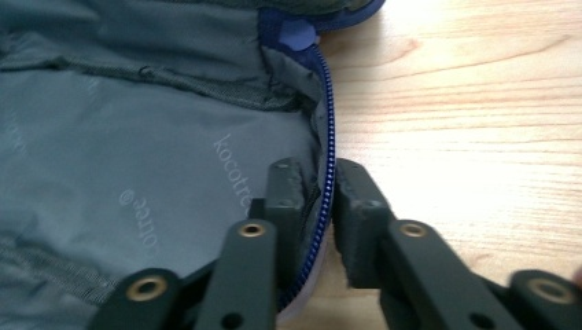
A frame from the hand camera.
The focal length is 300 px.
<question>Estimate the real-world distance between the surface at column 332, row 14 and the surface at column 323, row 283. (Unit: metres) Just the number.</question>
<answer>0.102</answer>
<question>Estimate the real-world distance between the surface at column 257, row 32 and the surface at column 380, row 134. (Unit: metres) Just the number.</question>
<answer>0.066</answer>
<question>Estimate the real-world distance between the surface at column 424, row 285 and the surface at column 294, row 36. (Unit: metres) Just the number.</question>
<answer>0.091</answer>
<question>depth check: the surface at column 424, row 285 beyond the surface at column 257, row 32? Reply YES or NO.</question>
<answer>NO</answer>
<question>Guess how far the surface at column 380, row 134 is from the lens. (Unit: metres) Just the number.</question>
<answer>0.129</answer>
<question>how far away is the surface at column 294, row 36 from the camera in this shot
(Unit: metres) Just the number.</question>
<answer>0.109</answer>
